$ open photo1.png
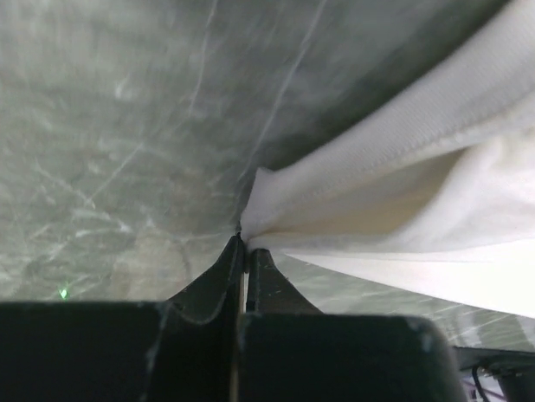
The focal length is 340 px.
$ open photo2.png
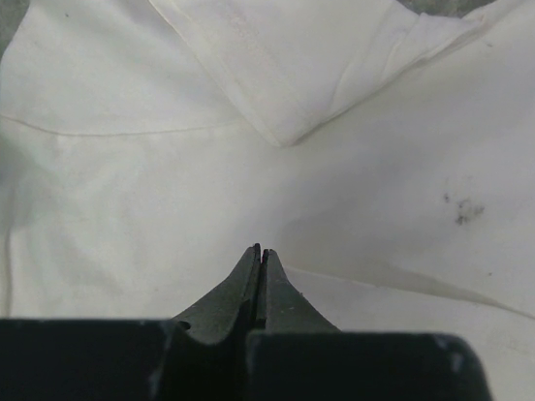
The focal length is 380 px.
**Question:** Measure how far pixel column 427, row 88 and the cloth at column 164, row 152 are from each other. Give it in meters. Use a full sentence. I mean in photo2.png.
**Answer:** The straight-line distance between pixel column 427, row 88 and the cloth at column 164, row 152 is 0.13 meters.

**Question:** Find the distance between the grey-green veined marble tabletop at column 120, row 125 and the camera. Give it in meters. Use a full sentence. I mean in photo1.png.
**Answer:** The estimated depth of the grey-green veined marble tabletop at column 120, row 125 from the camera is 0.10 meters.

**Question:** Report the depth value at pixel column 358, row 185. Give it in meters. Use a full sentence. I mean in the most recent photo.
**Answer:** Pixel column 358, row 185 appears at a camera distance of 0.19 meters.

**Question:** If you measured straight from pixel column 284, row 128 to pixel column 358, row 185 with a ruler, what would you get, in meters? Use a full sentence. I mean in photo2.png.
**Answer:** The direct distance between pixel column 284, row 128 and pixel column 358, row 185 works out to 0.05 meters.

